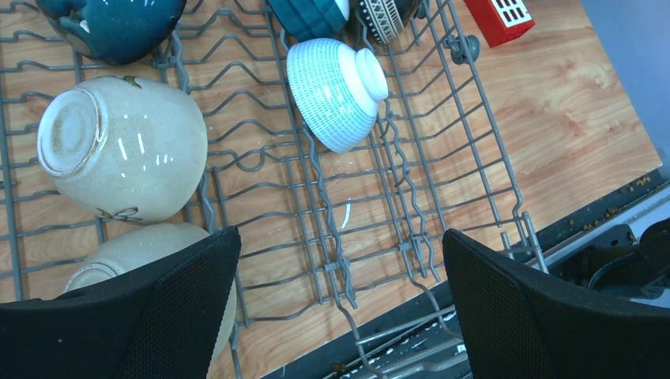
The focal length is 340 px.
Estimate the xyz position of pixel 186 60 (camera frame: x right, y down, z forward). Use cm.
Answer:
(-15.4, -13.3, 33.9)

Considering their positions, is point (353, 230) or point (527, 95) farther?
point (527, 95)

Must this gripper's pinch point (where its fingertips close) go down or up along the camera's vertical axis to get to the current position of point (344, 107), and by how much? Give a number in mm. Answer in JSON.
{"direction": "up", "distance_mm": 90}

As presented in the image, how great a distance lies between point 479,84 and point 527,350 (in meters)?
0.303

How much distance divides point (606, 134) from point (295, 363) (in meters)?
0.559

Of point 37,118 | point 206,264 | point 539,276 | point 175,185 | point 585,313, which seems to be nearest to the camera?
point 585,313

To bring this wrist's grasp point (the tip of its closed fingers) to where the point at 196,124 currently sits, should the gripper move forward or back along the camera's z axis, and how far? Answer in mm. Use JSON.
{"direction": "forward", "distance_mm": 104}

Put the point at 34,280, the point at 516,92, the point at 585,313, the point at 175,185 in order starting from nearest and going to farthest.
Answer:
the point at 585,313 < the point at 175,185 < the point at 34,280 < the point at 516,92

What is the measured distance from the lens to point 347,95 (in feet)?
0.943

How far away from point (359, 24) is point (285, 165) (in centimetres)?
17.0

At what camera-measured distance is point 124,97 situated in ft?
0.733

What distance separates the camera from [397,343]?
348 mm

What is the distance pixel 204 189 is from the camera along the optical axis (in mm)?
312

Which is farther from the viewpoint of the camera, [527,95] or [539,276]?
[527,95]

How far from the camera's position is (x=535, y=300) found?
0.079 meters

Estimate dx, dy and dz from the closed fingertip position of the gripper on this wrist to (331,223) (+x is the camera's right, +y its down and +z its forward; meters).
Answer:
(-0.009, 0.013, 0.198)

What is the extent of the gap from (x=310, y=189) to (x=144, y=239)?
0.520ft

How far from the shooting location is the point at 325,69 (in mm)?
282

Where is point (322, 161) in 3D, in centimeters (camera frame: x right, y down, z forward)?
(-1.9, -3.4, 36.6)

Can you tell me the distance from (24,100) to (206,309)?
0.309m

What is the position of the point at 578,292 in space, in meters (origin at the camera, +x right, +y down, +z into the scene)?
(0.058, 0.024, 0.082)

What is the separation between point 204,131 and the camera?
25.6cm

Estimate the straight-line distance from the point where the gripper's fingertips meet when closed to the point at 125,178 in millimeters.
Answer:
162

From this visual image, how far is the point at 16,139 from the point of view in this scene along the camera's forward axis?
284mm

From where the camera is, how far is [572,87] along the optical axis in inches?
20.62

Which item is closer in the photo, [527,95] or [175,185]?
[175,185]

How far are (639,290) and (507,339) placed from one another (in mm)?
411
